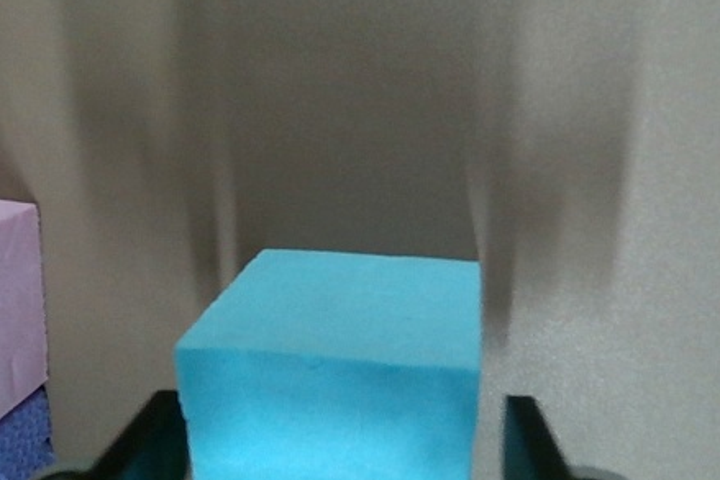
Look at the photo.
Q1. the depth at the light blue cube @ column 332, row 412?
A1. About 121mm.

